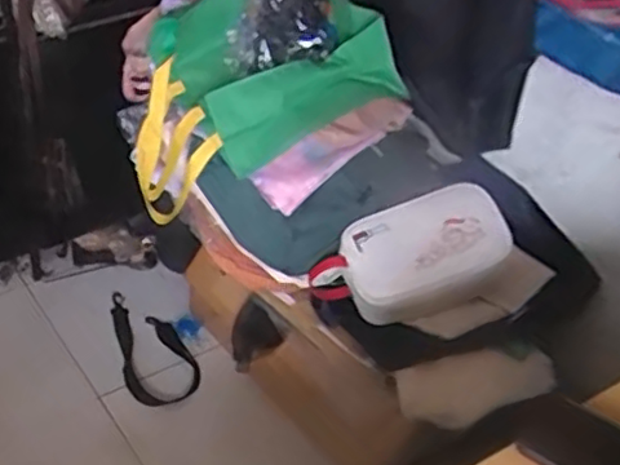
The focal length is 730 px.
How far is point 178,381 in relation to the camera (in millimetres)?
1531

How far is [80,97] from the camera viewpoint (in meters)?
1.765

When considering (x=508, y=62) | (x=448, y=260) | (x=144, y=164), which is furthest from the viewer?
(x=144, y=164)

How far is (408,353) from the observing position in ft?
4.134

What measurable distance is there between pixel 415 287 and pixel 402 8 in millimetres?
424

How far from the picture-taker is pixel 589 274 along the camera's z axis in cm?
127.1

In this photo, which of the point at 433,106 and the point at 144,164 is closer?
the point at 433,106

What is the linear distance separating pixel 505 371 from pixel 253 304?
0.457 metres

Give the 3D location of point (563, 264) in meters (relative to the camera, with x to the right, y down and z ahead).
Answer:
(0.386, 0.061, 1.274)

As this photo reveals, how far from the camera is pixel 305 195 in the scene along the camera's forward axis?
122.7cm

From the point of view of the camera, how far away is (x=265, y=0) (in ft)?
4.485

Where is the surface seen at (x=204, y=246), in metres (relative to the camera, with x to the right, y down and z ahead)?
(-0.204, 0.028, 1.406)

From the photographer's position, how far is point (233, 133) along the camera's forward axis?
1226 millimetres

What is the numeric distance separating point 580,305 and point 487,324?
13.6cm

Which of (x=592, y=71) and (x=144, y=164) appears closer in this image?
(x=592, y=71)

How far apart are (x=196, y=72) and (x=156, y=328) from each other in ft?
1.984

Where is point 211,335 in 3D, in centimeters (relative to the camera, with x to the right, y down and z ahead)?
(-22.4, 23.3, 163.5)

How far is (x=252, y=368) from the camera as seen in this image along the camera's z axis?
1.496 metres

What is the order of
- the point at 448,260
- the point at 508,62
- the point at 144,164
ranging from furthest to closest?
the point at 144,164 → the point at 448,260 → the point at 508,62

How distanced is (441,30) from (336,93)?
0.192 m

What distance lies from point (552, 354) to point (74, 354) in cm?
95.0

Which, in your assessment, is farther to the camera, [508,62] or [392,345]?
[392,345]

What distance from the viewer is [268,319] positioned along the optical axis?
4.584ft
